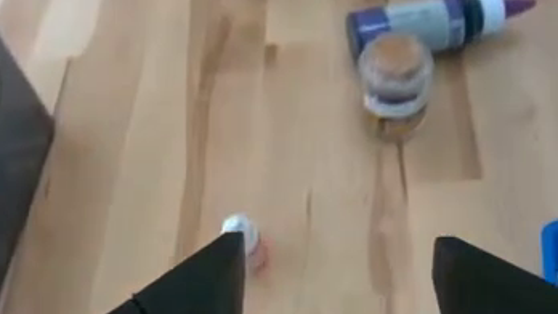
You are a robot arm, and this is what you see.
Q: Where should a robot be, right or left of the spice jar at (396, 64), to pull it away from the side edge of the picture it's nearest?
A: left
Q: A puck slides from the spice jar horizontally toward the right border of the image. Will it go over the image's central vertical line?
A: no
